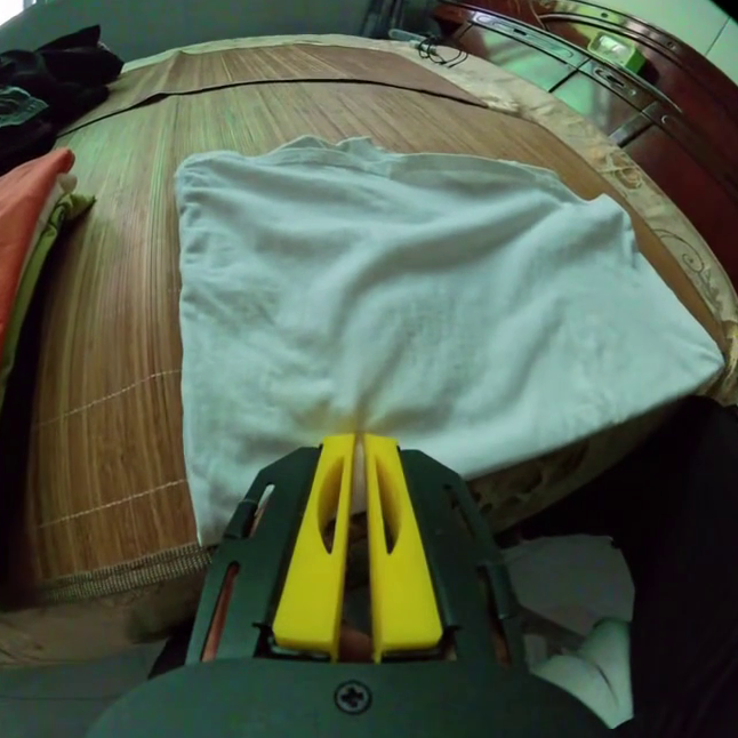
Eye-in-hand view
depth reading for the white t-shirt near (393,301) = 11 inches.
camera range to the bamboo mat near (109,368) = 8 inches.
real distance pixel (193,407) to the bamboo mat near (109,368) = 4 inches.
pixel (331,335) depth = 9 inches.
